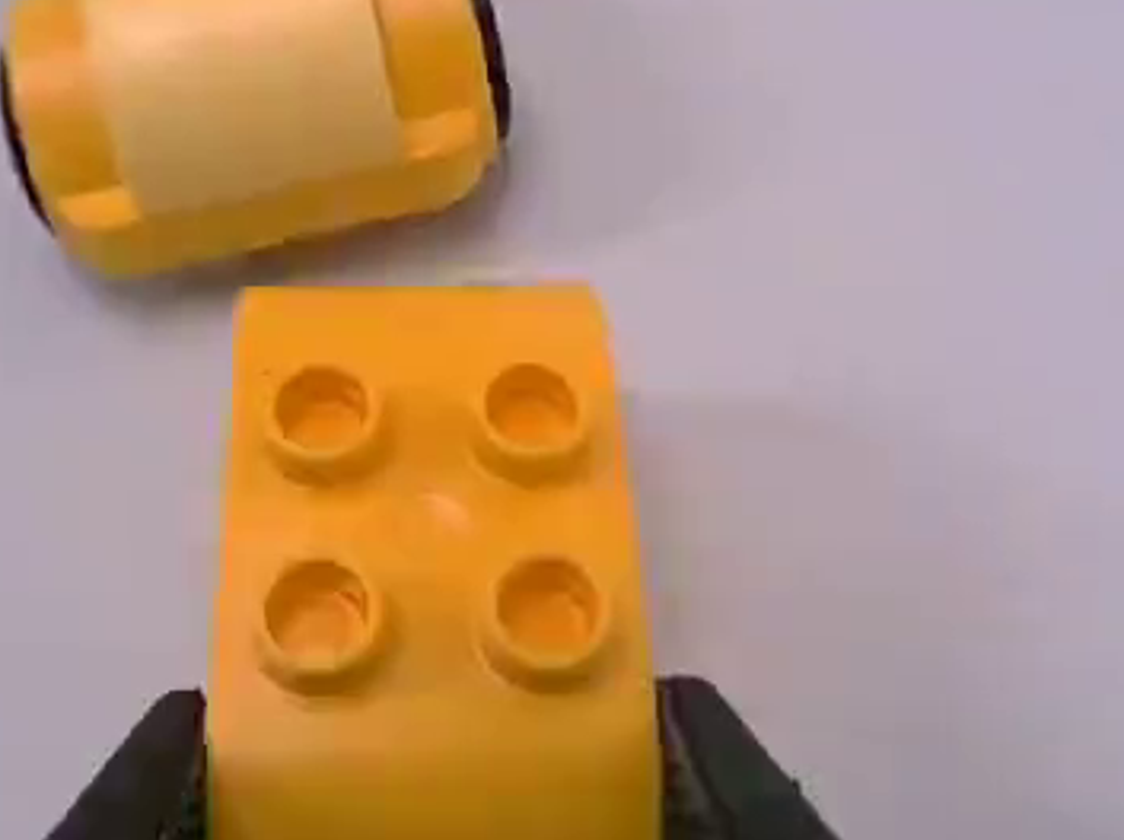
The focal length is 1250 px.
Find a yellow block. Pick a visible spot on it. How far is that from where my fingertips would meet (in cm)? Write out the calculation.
Where the fingertips would meet: pixel (449, 758), depth ≈ 9.5 cm
Yellow block: pixel (431, 682), depth ≈ 8.9 cm
Ahead = object depth − fingertip depth = 8.9 − 9.5 = -0.6 cm
Right of the fingertips ≈ -0.1 cm
Down from the fingertips ≈ -0.8 cm
Total distance = √(ahead² + right² + down²) = √((-0.6)² + (-0.1)² + (-0.8)²) = 1.0 cm
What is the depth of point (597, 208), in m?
0.166
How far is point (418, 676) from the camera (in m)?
0.089
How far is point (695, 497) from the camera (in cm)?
13.9
